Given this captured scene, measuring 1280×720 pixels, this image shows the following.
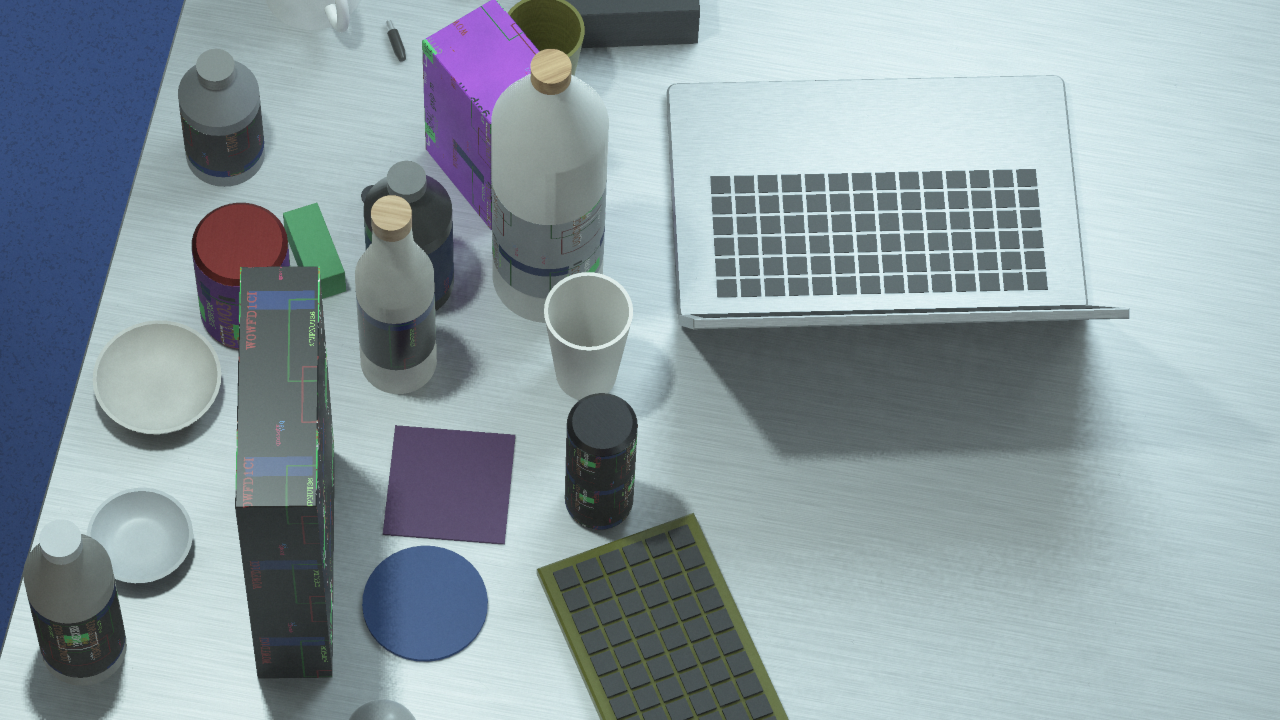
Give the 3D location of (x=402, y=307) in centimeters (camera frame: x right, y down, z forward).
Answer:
(-17.9, -4.0, 314.9)

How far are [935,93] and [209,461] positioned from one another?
0.666 m

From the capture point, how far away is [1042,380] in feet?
10.802

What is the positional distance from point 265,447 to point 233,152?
1.505 feet

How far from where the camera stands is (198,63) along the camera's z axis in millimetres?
3253

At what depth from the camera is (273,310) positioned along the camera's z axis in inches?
116.85

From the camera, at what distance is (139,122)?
14.391 ft

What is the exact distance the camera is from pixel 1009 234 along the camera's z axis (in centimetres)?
333.9

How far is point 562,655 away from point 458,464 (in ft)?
0.589

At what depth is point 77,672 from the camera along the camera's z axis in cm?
312.5

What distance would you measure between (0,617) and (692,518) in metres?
1.132

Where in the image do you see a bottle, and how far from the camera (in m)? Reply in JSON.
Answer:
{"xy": [74, 605], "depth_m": 3.028}

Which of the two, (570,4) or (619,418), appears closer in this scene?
(619,418)

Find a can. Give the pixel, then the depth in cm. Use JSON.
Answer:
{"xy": [600, 461], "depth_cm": 311.2}

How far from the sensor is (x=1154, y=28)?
11.321ft

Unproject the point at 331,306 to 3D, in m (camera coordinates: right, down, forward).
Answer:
(-0.244, -0.042, 3.306)

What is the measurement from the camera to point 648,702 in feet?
10.285
